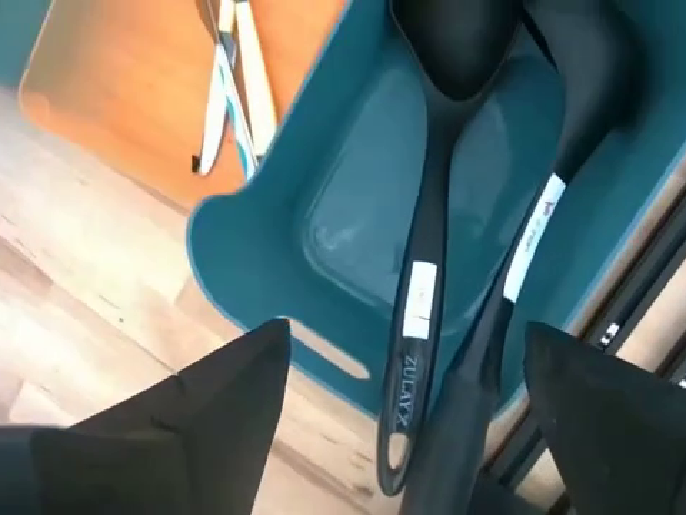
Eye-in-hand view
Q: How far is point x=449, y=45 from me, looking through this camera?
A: 11.6 in
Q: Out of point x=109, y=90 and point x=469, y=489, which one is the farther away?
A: point x=109, y=90
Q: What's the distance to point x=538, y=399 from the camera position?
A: 3.7 in
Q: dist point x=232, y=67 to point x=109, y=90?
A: 4.1 in
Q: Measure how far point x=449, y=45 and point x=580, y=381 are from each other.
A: 10.6 in
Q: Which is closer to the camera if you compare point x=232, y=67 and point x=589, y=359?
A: point x=589, y=359
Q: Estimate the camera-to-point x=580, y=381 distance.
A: 3.1 in
